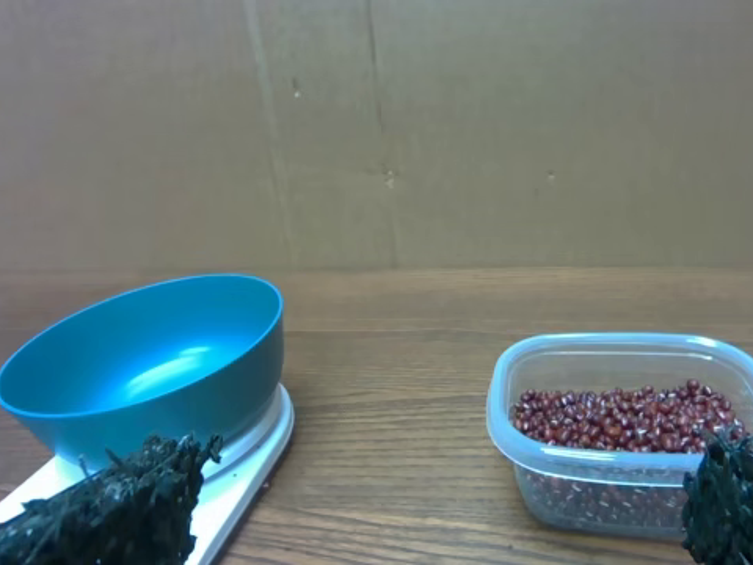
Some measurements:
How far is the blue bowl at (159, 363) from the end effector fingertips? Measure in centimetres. approximately 38.1 centimetres
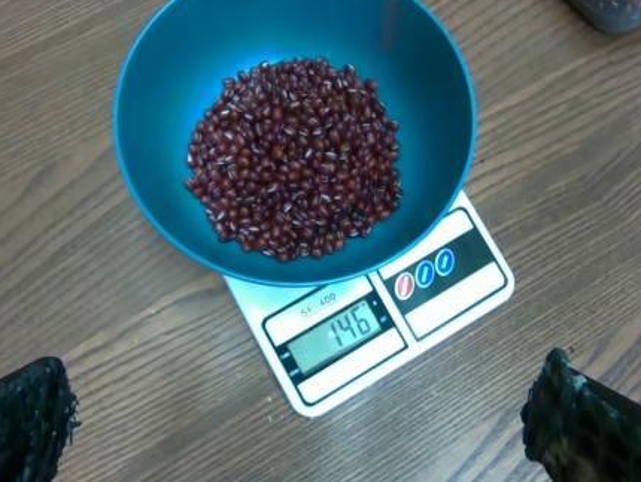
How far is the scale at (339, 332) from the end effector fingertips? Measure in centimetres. approximately 18.9 centimetres
